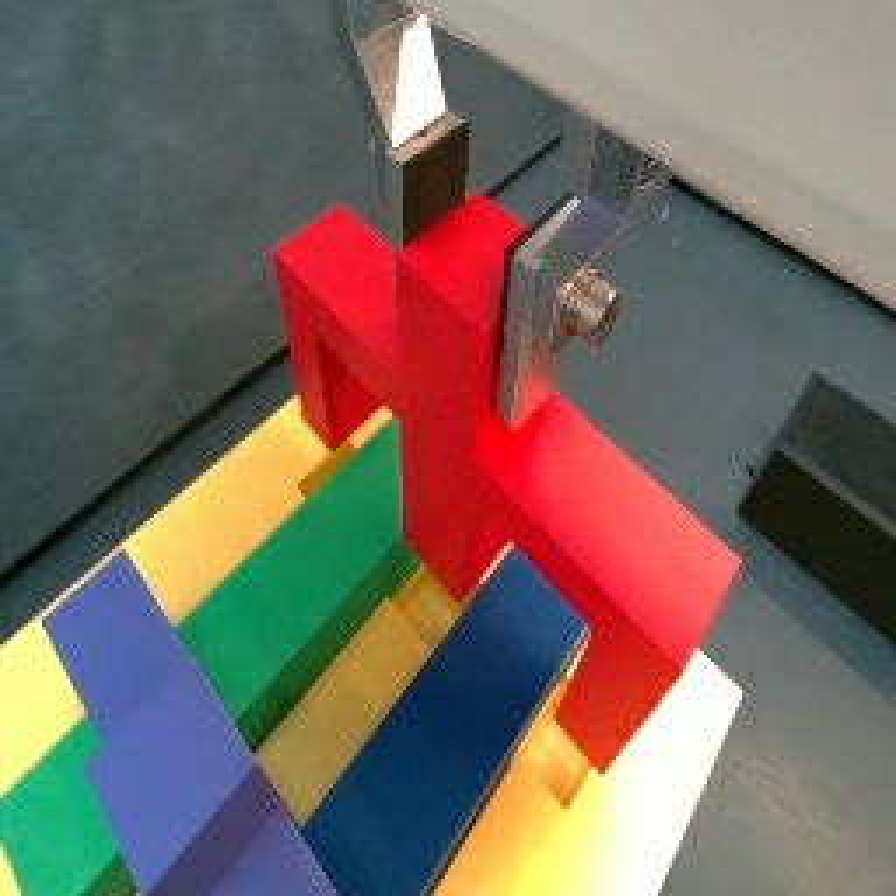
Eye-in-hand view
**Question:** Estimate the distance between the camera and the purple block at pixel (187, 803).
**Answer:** 13.0 centimeters

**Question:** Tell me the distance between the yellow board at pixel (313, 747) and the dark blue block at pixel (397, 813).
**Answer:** 4.9 centimeters

